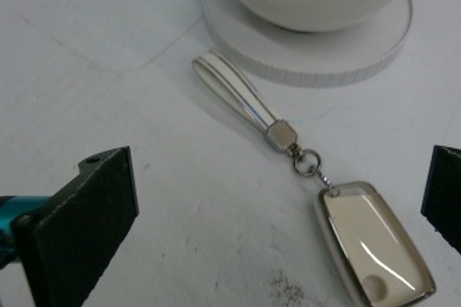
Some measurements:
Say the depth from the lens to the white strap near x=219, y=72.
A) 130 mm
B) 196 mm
B
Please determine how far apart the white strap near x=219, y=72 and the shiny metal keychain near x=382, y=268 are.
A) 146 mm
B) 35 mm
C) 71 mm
A
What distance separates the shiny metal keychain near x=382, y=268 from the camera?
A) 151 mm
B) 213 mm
A
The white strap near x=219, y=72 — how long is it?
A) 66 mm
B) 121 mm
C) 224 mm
A
